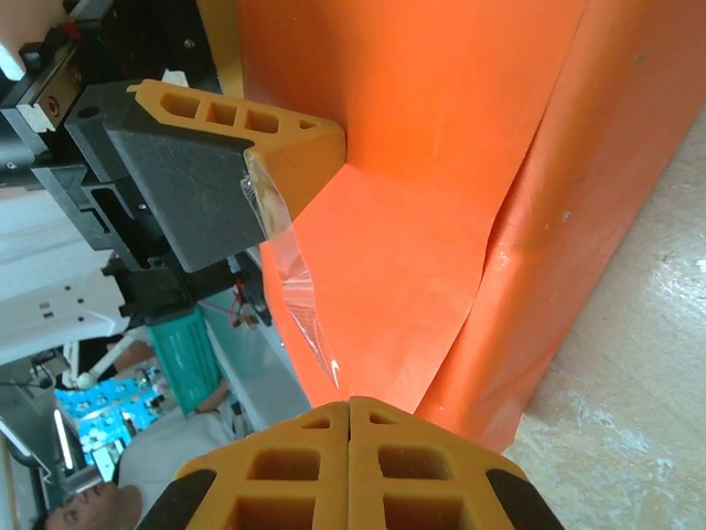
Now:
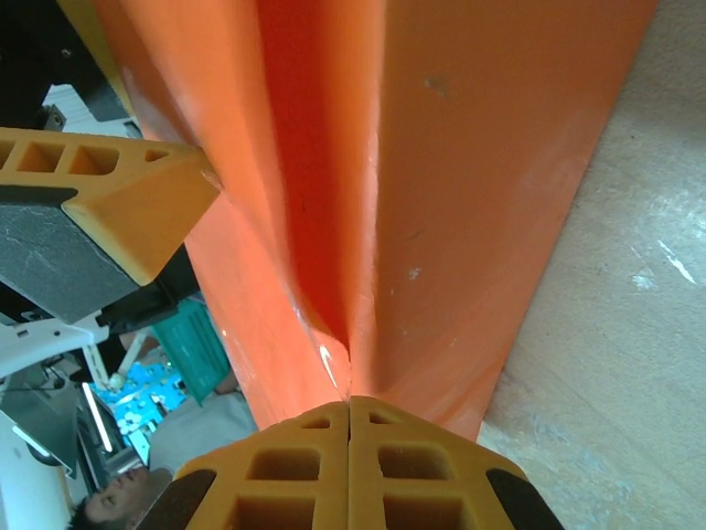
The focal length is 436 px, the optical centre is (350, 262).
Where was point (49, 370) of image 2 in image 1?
[39, 367]
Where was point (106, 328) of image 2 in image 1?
[127, 319]
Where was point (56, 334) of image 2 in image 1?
[80, 319]
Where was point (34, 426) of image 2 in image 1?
[17, 425]
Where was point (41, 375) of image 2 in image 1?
[27, 374]
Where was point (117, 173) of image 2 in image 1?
[281, 134]
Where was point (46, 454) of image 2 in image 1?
[28, 454]
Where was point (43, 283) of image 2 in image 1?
[193, 224]
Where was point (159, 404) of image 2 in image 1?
[129, 422]
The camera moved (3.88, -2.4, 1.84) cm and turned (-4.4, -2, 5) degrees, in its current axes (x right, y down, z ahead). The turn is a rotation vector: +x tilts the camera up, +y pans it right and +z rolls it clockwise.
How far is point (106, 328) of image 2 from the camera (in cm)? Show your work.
In image 1: (127, 319)
Lens distortion: small
Without the rotation = (127, 319) rotated by (4.4, 2, -5) degrees = (152, 303)
Shift in x = 152 − 106 = 46 px
Pixels from centre = 152 − 350 = -198 px
Depth = (focal length × move right − pixels from centre × move ahead) ÷ shift = (436 × 3.88 − (-198) × 1.84) ÷ 46 = (1691.68 − (-364.32)) ÷ 46 = 2056 ÷ 46 = 44.7 cm
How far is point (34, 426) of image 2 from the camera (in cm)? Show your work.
In image 1: (17, 425)
Lens distortion: small
Without the rotation = (17, 425) rotated by (4.4, 2, -5) degrees = (62, 410)
Shift in x = 62 − 34 = 28 px
Pixels from centre = 62 − 350 = -288 px
Depth = (focal length × move right − pixels from centre × move ahead) ÷ shift = (436 × 3.88 − (-288) × 1.84) ÷ 28 = (1691.68 − (-529.92)) ÷ 28 = 2221.6 ÷ 28 = 79.3 cm
